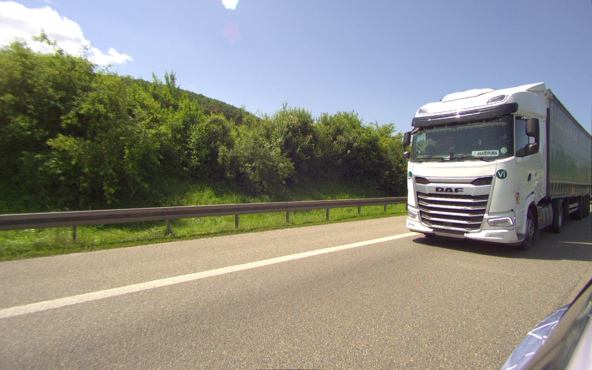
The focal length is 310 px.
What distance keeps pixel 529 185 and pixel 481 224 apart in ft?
4.65

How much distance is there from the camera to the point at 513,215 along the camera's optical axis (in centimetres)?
637

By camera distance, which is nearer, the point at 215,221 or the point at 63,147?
the point at 63,147

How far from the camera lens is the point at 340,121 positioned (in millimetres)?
19682

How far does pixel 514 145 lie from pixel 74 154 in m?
11.1

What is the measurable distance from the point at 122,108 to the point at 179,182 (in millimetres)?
3291

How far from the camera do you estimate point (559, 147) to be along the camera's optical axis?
29.6ft

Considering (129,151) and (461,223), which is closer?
(461,223)

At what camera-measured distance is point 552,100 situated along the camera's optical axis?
8245 mm

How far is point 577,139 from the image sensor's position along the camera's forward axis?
36.9ft

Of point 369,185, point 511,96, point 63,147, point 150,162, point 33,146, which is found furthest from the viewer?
point 369,185

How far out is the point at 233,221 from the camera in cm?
950

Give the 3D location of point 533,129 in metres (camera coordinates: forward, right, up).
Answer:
(6.28, 4.97, 1.02)

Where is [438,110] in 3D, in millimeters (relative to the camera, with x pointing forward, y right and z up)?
(7496, 3591, 1661)

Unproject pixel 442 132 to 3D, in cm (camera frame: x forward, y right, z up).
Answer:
(880, 434, 135)

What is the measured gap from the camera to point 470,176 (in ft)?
22.1

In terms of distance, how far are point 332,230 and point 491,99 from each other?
5127 millimetres

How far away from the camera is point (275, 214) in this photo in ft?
34.4

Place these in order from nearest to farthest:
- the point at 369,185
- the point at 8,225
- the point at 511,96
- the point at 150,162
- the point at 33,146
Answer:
the point at 8,225, the point at 511,96, the point at 33,146, the point at 150,162, the point at 369,185

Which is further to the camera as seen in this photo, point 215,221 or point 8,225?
point 215,221

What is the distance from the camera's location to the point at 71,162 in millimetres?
8776

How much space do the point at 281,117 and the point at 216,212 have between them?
8.18 metres

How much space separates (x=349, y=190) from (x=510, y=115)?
12.4 metres
